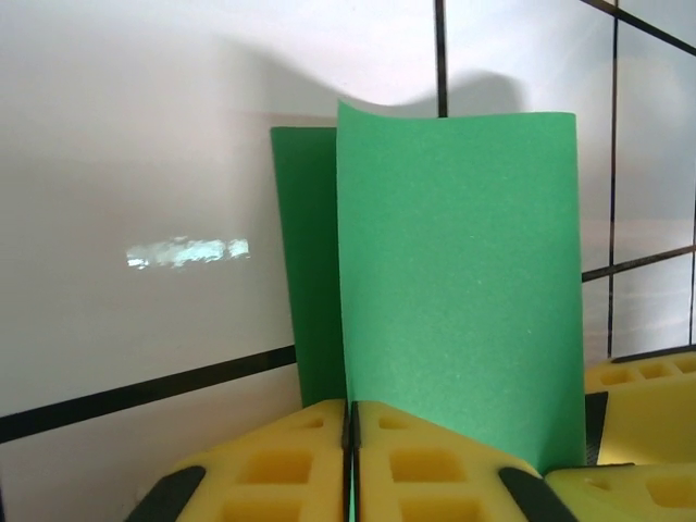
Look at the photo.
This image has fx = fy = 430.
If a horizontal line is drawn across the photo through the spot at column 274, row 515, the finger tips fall above it.
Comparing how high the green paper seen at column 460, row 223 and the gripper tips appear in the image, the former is higher.
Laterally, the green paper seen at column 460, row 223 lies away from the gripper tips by 0.027 m right.
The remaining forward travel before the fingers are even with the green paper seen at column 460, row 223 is 0.032 m.
